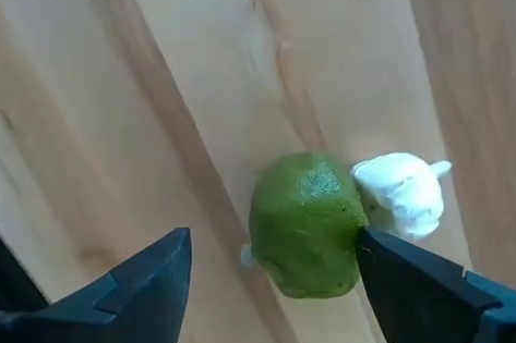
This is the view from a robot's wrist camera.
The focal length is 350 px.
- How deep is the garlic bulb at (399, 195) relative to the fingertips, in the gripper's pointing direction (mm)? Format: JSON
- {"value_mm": 14}
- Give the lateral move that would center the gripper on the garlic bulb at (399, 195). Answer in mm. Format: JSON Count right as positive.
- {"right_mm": 41}
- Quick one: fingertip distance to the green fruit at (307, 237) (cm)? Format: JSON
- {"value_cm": 0.8}
